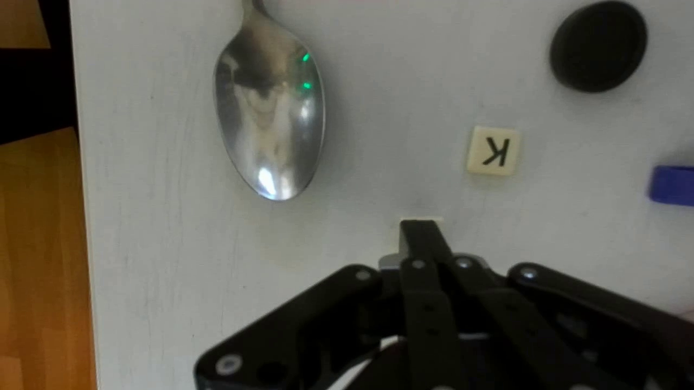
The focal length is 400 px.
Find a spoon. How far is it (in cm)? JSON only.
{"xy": [271, 108], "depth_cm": 13.6}
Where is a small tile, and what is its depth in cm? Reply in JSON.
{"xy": [422, 219], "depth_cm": 17.2}
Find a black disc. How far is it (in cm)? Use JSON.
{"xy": [598, 46], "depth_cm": 14.3}
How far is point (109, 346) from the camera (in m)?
0.198
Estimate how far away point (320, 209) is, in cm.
17.1
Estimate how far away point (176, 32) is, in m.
0.148
